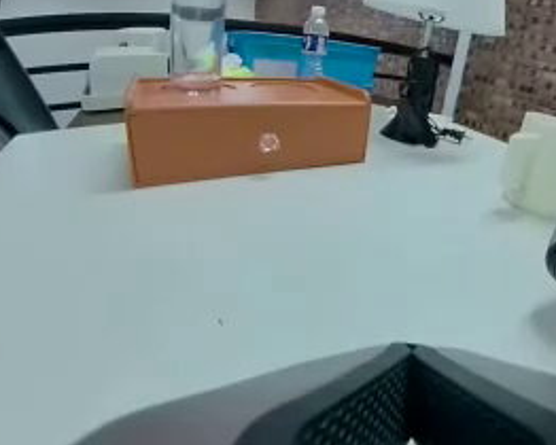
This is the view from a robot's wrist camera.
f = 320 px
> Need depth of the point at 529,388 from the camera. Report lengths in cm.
about 5.8 cm
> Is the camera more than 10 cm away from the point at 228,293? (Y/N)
Y
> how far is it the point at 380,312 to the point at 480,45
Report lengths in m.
about 2.544 m
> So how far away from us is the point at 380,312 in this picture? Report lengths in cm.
about 16.7 cm
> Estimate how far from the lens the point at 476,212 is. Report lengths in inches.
about 10.3 in
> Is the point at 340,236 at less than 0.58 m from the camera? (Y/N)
Y
